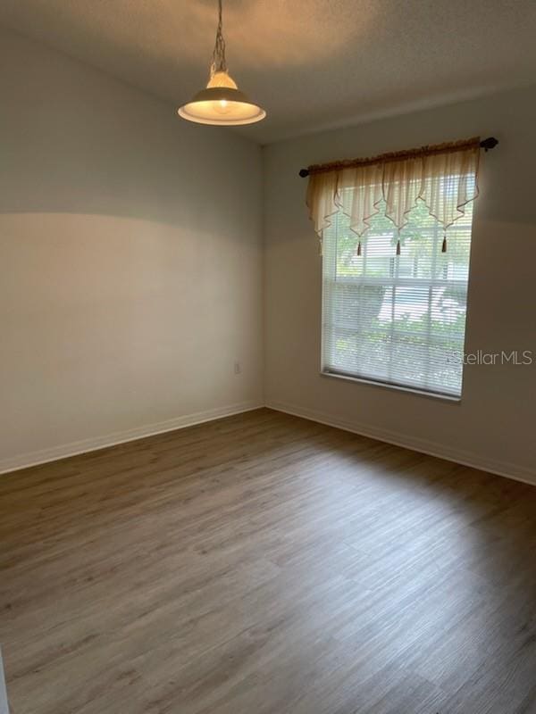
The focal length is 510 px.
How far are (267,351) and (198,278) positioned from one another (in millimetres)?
1084

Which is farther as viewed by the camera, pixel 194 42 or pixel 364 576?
pixel 194 42

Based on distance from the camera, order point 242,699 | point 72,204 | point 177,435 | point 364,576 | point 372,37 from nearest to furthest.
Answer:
1. point 242,699
2. point 364,576
3. point 372,37
4. point 72,204
5. point 177,435

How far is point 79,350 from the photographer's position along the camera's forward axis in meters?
3.92

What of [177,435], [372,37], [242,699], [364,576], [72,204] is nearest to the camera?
[242,699]

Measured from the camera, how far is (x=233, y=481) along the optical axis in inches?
136

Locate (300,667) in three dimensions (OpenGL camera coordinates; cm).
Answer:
(12, -114, -187)

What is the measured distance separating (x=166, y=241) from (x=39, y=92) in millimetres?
1369

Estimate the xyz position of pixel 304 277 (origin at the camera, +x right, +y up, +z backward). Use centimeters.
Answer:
(33, 74, -470)

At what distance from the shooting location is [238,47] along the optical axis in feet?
10.4

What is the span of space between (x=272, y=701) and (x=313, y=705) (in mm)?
138

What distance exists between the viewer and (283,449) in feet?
13.4

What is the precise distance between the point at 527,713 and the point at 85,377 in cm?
340

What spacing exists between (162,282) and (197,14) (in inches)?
79.2

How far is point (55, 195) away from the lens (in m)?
3.65

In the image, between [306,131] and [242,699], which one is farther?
[306,131]

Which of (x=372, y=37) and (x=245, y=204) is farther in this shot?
(x=245, y=204)

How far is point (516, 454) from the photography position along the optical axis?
136 inches

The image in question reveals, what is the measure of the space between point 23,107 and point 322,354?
299 cm

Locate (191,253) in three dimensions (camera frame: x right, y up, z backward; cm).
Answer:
(-67, 92, -450)

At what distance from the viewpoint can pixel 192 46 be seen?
3.24 meters

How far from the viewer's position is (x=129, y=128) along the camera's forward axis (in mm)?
3965

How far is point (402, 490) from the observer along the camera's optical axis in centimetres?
333
